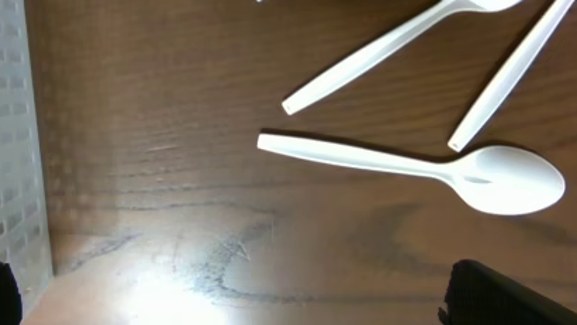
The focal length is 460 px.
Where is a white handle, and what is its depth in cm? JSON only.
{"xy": [322, 152], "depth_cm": 25.0}
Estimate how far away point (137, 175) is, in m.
0.26
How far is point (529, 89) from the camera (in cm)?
24.2
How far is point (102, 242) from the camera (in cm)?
26.5
